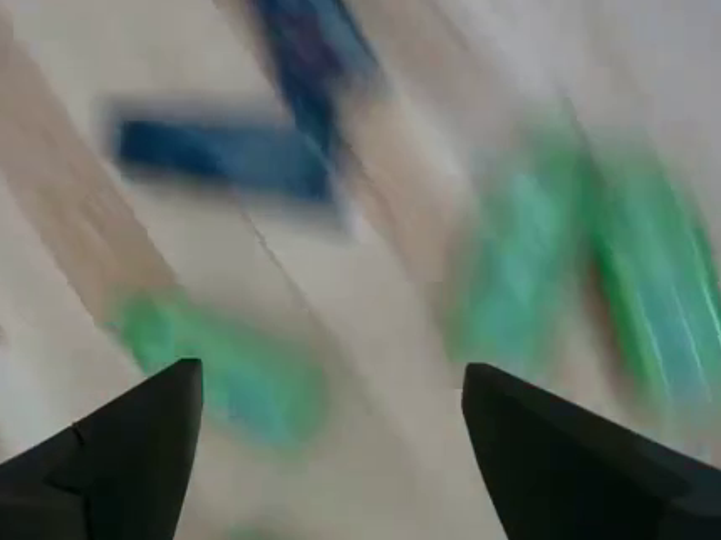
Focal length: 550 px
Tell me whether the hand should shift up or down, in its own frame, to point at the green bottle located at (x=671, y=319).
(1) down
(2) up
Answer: 1
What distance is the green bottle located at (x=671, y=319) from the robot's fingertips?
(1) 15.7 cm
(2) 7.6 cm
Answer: 1
